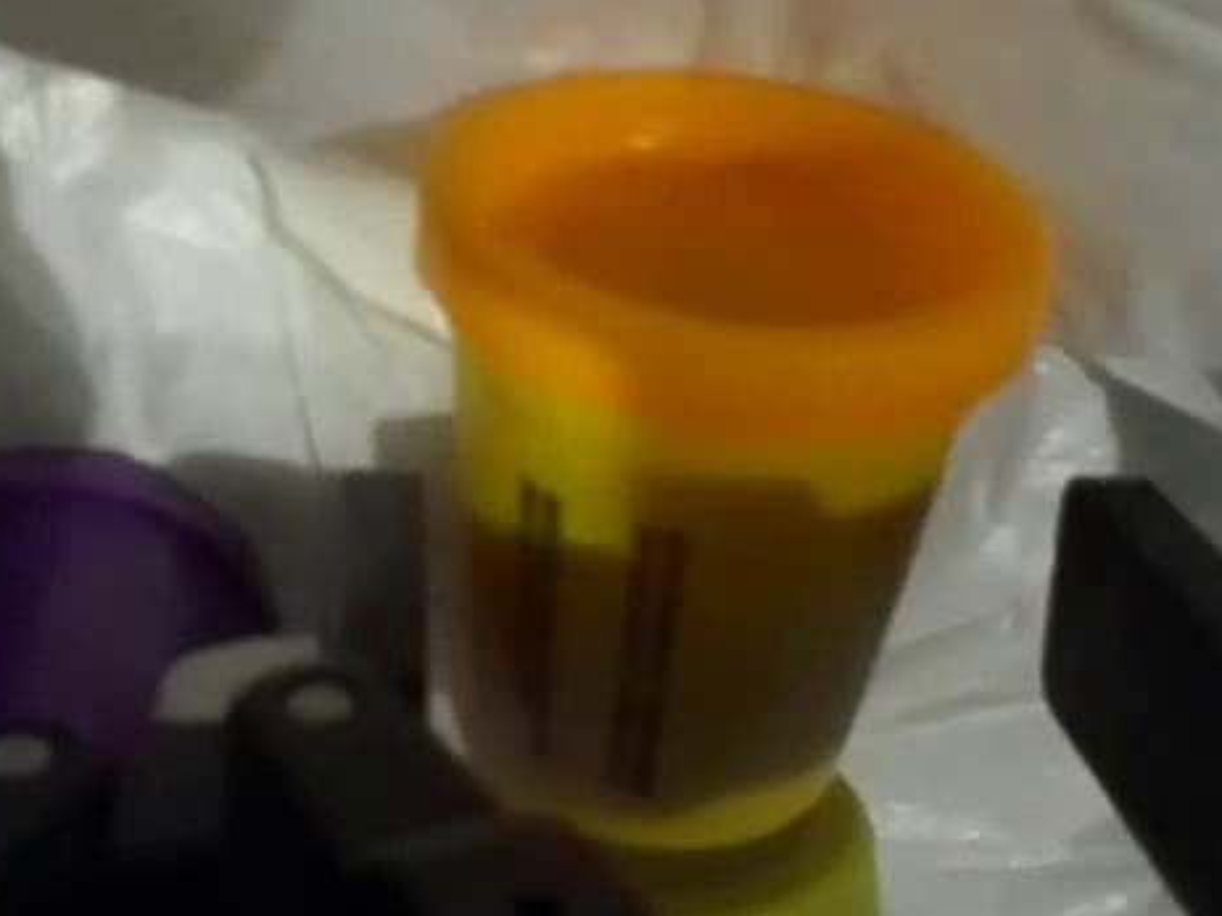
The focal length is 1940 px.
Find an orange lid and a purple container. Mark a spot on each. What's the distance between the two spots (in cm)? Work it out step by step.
Orange lid: at (735, 254), depth ≈ 15.1 cm
Purple container: at (40, 571), depth ≈ 16.5 cm
Gap in the image plane ≈ 6.3 cm
Depth gap = 16.5 - 15.1 = 1.4 cm
Total distance = √(gap in the image plane² + depth gap²) = √(6.3² + 1.4²) = 6.5 cm
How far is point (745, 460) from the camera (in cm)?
14.0
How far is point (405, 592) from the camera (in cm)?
14.1
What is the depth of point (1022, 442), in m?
0.194
